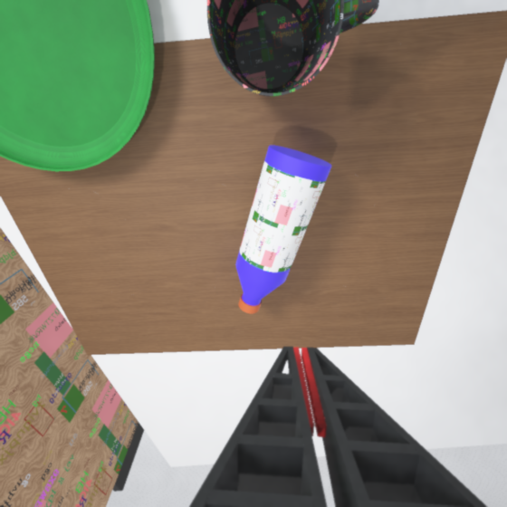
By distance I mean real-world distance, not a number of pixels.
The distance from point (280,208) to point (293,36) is 161 mm.
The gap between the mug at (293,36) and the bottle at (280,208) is 45 mm.
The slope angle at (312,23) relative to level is 84°.
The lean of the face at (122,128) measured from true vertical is 63°.
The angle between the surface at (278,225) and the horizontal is 7°.
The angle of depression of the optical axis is 61°.
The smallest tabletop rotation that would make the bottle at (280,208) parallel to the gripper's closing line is 75°.
